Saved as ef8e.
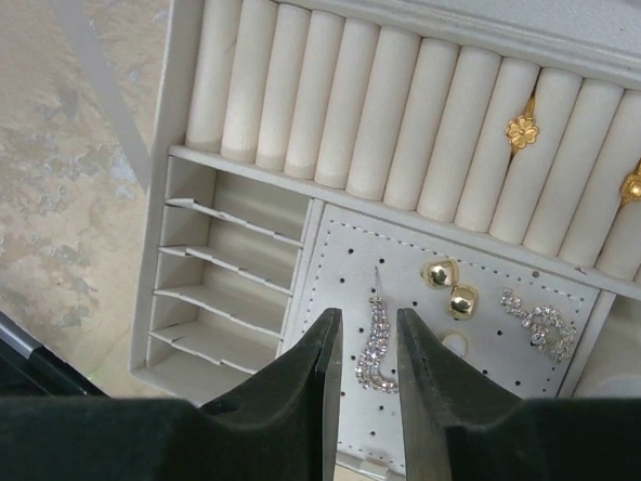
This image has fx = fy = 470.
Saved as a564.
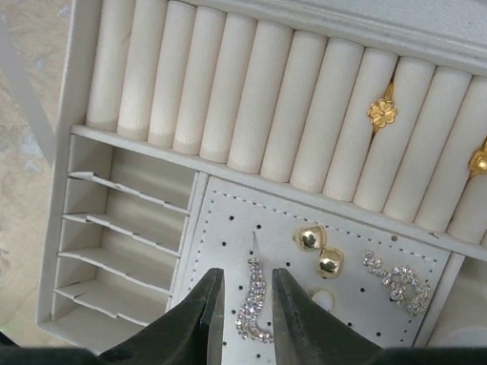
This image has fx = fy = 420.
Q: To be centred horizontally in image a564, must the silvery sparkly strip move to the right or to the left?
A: left
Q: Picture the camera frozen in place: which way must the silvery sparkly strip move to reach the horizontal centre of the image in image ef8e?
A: left
